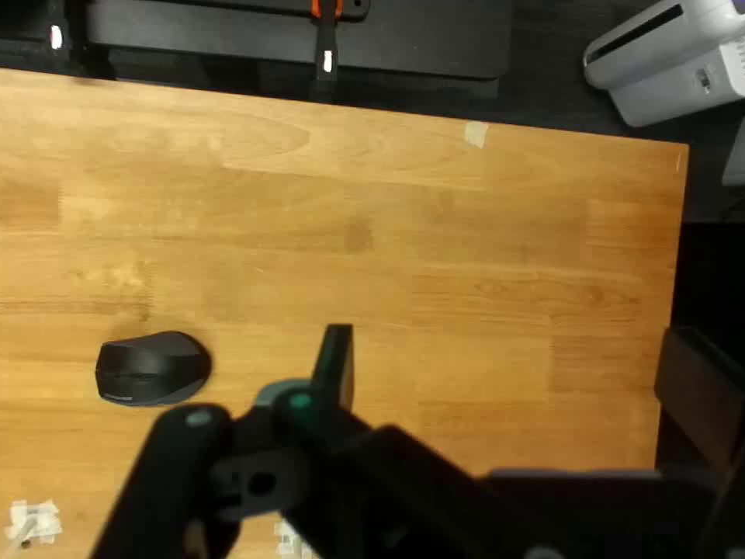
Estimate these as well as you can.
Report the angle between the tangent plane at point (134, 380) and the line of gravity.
About 81 deg.

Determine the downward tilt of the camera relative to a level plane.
About 80 deg.

